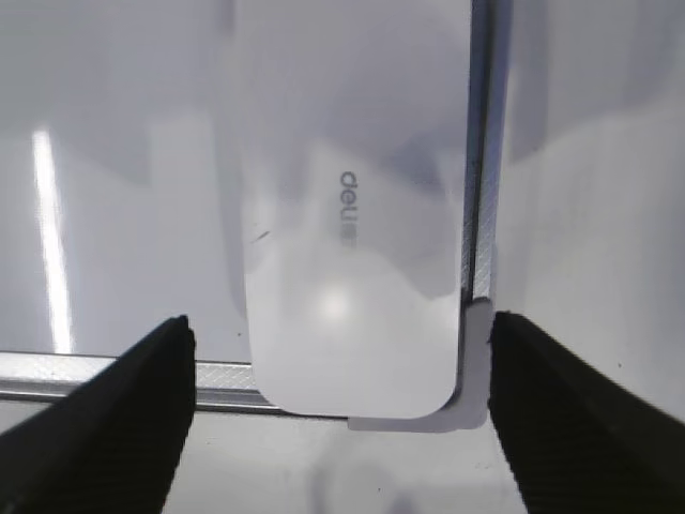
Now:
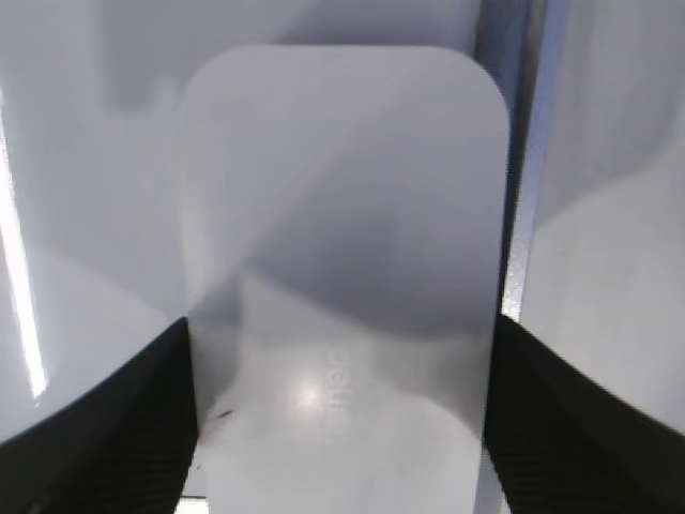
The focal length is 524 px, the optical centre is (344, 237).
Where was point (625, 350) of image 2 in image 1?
[606, 240]
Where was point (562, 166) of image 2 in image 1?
[539, 72]
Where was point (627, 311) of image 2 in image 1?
[604, 202]
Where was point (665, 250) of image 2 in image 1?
[632, 145]
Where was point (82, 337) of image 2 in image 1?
[148, 228]
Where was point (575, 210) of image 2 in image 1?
[552, 111]
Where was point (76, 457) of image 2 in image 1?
on the gripper
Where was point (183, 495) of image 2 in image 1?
[226, 361]
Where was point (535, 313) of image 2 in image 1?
[524, 205]
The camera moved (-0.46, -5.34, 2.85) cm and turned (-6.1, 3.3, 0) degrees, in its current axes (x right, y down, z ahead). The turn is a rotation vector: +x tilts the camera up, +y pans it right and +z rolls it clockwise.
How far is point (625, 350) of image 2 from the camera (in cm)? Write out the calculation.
Same point in image 1: (606, 240)
Lens distortion: small
Without the rotation = (606, 240) rotated by (6.1, -3.3, 0) degrees = (570, 185)
Parallax in y = 185 - 350 = -165 px
Pixels from centre = 185 - 237 = -52 px
Depth = (focal length * move down - pixels from centre * move ahead) / parallax = (524 * (-5.34) - (-52) * 2.85) / (-165) = (-2798.16 - (-148.2)) / (-165) = -2649.96 / (-165) = 16.1 cm
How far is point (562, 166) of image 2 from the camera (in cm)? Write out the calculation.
Same point in image 1: (539, 72)
Lens distortion: small
Without the rotation = (539, 72) rotated by (6.1, -3.3, 0) degrees = (512, 12)
Parallax in y = 12 - 166 = -154 px
Pixels from centre = 12 - 237 = -225 px
Depth = (focal length * move down - pixels from centre * move ahead) / parallax = (524 * (-5.34) - (-225) * 2.85) / (-154) = (-2798.16 - (-641.25)) / (-154) = -2156.91 / (-154) = 14.0 cm
